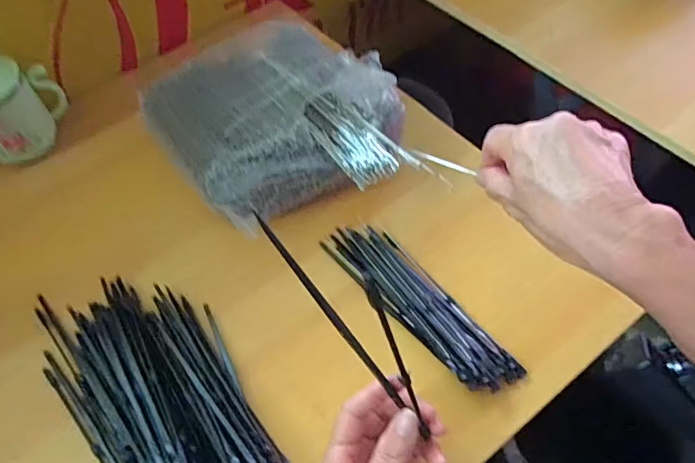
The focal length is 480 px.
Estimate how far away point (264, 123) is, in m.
0.445
